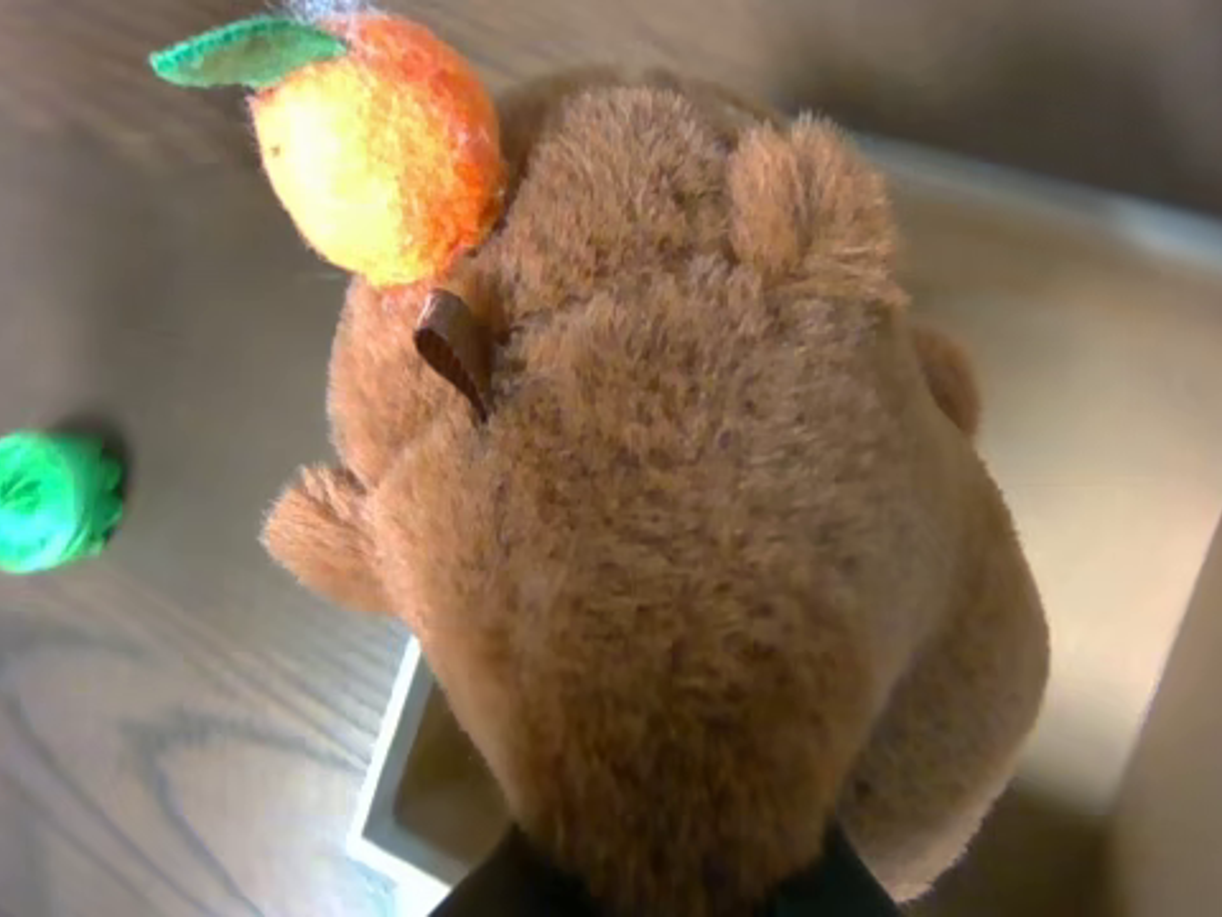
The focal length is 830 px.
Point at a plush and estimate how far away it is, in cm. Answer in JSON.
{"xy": [658, 497], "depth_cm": 7.5}
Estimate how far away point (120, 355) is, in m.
0.33
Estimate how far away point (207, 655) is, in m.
0.32
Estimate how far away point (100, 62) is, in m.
0.34
